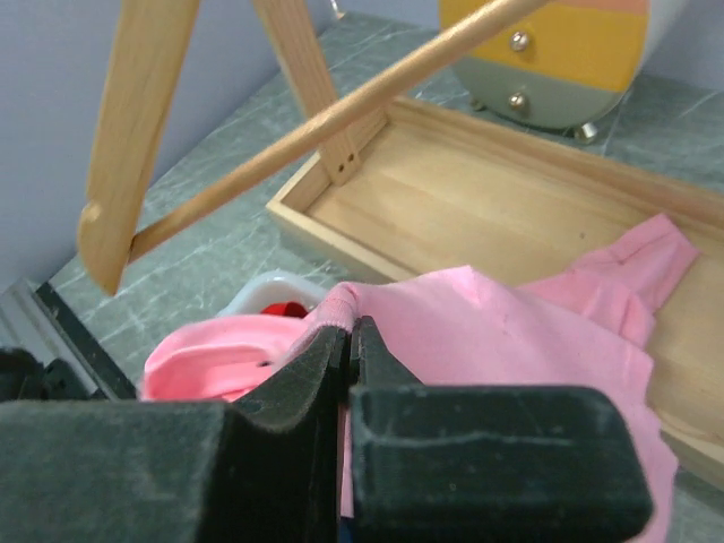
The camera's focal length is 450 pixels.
| pixel (404, 178) range from camera | 0.579 meters |
| estimated depth of the wooden base tray at (498, 215) | 0.515 meters |
| pixel (397, 240) observed depth | 0.531 meters |
